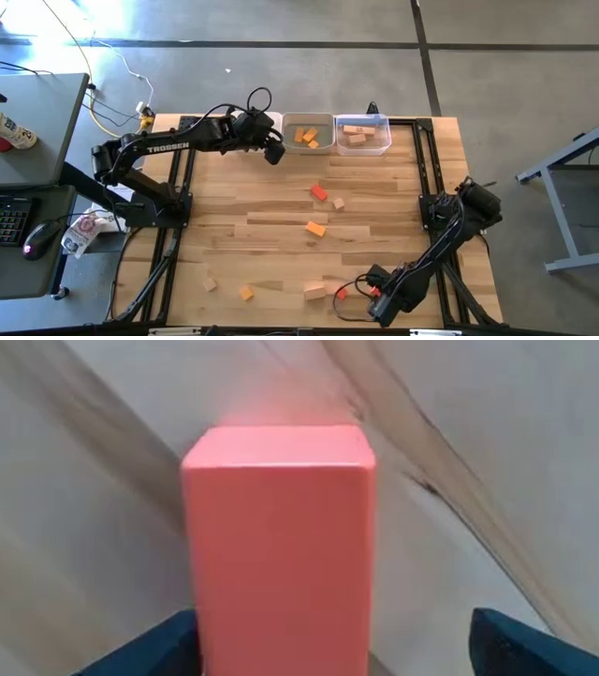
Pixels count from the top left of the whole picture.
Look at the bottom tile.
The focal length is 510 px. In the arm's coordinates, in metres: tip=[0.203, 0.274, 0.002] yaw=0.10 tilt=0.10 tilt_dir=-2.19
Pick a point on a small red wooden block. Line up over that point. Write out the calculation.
Small red wooden block: pixel (277, 592)
Where the gripper would land: (342, 629)
Gap right in the image ≈ -0.011 m
Gap up in the image ≈ 0.020 m
Image right, in the arm's axes = (cos(yaw), sin(yaw)) = (cos(0.10), sin(0.10)) = (0.995, 0.100)
Image up, in the arm's axes = (-sin(yaw), cos(yaw)) = (-0.100, 0.995)
Move = gap right × image right + gap up × image up = -0.011 × (0.995, 0.100) + 0.020 × (-0.100, 0.995) = (-0.013, 0.019) m
Goal = tip + move = (0.203, 0.274) + (-0.013, 0.019) = (0.190, 0.293) m
Distance to move = √((-0.013)² + 0.019²) = 0.023 m
Already lined up (within 0.02 m)? 0.023 ≥ 0.02, so no
